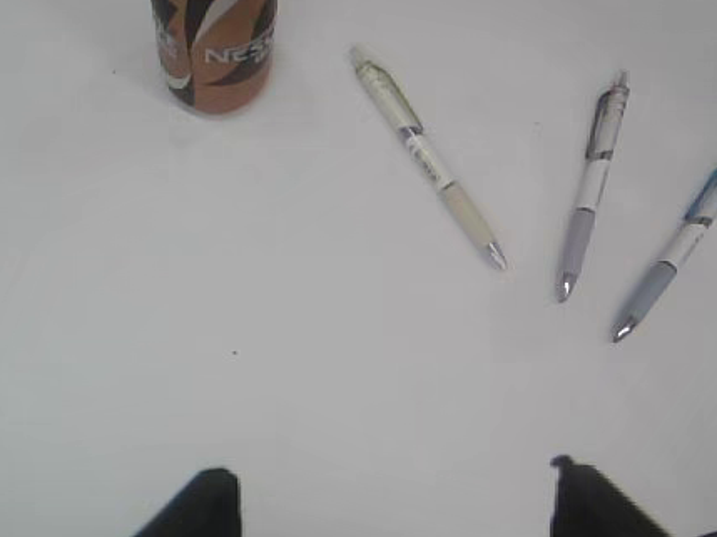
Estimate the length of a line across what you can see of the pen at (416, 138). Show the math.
Real span ≈ 15.0 cm
Edge pixels: (353, 47), (505, 265)
Span in the image = √((505 - 353)² + (265 - 47)²) = 266 px
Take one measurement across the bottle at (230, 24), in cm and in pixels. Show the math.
Real span ≈ 5.2 cm
Edge pixels: (156, 24), (273, 24)
Span in the image = 273 - 156 = 117 px
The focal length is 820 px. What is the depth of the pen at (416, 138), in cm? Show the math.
Depth = focal length × real span / span in the image = 820 × 15.0 / 266 = 46.2 cm
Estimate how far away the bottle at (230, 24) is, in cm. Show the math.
Depth = focal length × real span / span in the image = 820 × 5.2 / 117 = 36.4 cm
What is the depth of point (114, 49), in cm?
43.9
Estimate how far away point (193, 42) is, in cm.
37.4
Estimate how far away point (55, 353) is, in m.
0.40
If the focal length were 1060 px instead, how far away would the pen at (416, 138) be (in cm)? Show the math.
Depth = focal length × real span / span in the image = 1060 × 15.0 / 266 = 59.8 cm
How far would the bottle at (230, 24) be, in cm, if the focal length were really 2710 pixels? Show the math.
Depth = focal length × real span / span in the image = 2710 × 5.2 / 117 = 120.4 cm
